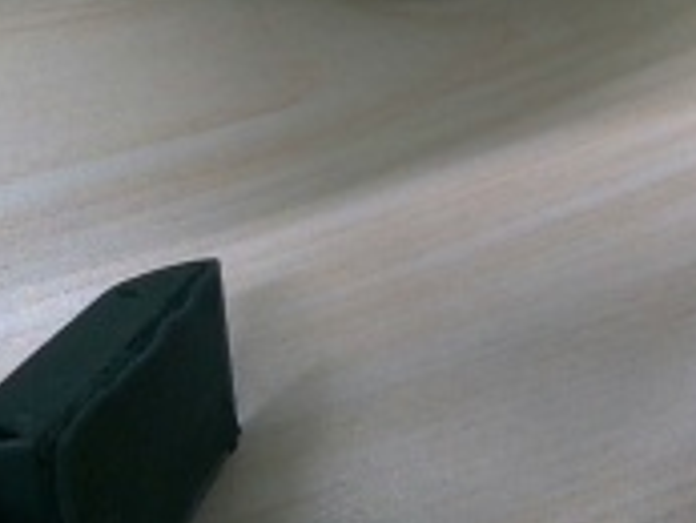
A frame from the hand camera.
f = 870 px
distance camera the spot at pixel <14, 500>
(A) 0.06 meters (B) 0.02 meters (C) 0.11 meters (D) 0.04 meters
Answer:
A
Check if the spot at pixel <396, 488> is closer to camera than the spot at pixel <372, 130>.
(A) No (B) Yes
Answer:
B
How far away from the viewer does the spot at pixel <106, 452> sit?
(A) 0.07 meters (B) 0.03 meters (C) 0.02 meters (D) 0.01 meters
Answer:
A
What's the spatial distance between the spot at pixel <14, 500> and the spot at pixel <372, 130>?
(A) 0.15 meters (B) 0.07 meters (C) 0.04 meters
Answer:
B
